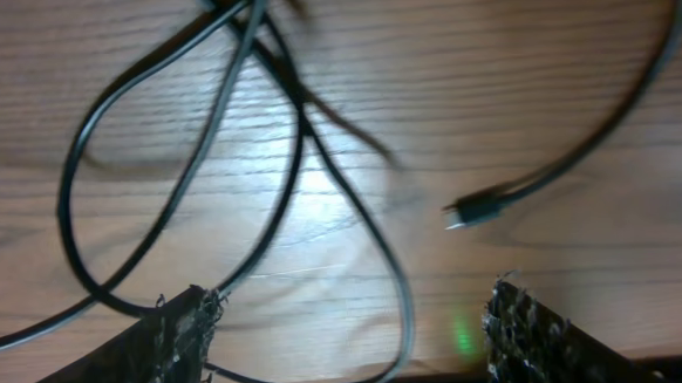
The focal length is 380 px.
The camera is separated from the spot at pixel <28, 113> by 6 inches.
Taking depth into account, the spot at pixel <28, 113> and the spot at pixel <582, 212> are 10 inches apart.
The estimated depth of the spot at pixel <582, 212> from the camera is 8 inches.
